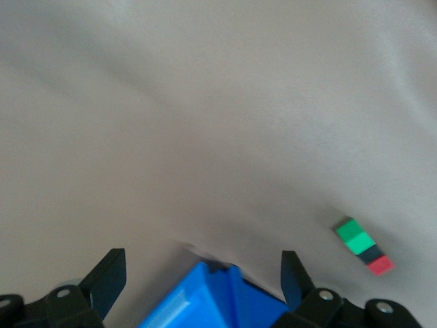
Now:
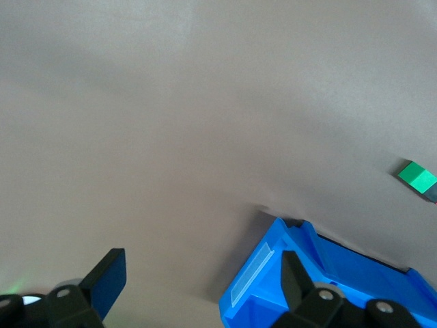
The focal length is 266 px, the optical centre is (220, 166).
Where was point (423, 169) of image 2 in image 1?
[361, 230]
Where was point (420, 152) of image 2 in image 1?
[362, 210]
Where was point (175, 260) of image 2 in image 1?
hidden
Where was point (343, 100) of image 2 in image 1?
[294, 143]
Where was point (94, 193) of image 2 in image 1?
out of view
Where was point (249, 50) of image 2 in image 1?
[194, 64]
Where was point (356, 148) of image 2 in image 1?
[299, 197]
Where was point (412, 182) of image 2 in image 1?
[348, 242]
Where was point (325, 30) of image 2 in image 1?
[285, 61]
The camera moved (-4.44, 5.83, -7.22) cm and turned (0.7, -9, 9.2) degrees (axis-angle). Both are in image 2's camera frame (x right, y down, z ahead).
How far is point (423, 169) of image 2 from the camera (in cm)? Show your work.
In image 1: (361, 230)
Lens distortion: small
With the camera's turn undone = (361, 230) rotated by (-0.7, 9, -9.2) degrees = (430, 211)
Shift in y = 211 - 169 = 42 px
Pixels from centre = 211 - 166 = 45 px
Depth = (focal length * move down - pixels from centre * move ahead) / shift = (266 * 5.83 - 45 * (-7.22)) / 42 = (1550.78 - (-324.9)) / 42 = 1875.68 / 42 = 44.7 cm
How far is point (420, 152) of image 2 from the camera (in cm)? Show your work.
In image 1: (362, 210)
Lens distortion: small
With the camera's turn undone = (362, 210) rotated by (-0.7, 9, -9.2) degrees = (428, 189)
Shift in y = 189 - 152 = 37 px
Pixels from centre = 189 - 166 = 23 px
Depth = (focal length * move down - pixels from centre * move ahead) / shift = (266 * 5.83 - 23 * (-7.22)) / 37 = (1550.78 - (-166.06)) / 37 = 1716.84 / 37 = 46.4 cm
